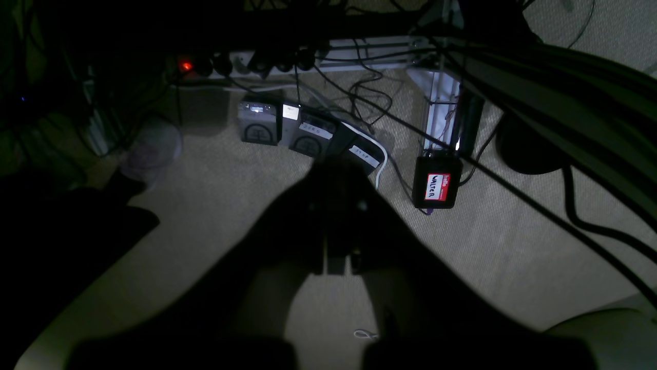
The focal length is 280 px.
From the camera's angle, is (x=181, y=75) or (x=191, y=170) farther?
(x=191, y=170)

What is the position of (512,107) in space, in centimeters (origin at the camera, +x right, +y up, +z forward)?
(17.8, 8.1, 27.6)

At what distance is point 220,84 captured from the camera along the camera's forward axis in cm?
63.0

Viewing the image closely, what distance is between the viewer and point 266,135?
0.685 m

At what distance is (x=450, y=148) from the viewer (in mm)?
642

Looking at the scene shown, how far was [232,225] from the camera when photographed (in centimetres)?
88.2

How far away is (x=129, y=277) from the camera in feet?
3.475

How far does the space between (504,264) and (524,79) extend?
0.804 m

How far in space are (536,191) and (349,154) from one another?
50.7cm

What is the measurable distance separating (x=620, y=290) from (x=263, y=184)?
1.189 meters

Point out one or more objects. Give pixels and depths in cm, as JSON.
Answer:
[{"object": "power strip", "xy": [241, 62], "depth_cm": 53.1}, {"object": "labelled black box", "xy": [437, 182], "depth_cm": 67.0}]

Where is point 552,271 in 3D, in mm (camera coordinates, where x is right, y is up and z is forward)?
(694, -265, 878)

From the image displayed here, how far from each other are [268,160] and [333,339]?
2.537 ft

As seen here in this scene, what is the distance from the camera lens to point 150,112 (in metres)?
0.677

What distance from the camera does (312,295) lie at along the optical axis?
38.47 inches

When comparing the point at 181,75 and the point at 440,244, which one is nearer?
the point at 181,75

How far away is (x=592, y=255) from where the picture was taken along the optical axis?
2.708 feet
